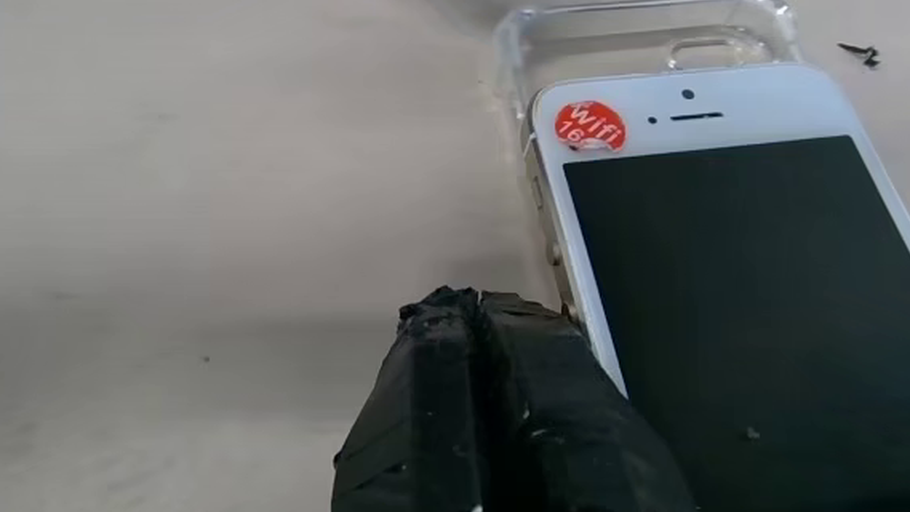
How broad is the red sticker, in inches? Use a full sentence. Answer: The breadth of the red sticker is about 0.5 inches.
How far is the red sticker from me, looking through this camera, in inches? Use a full sentence. Answer: The camera depth at the red sticker is 4.0 inches.
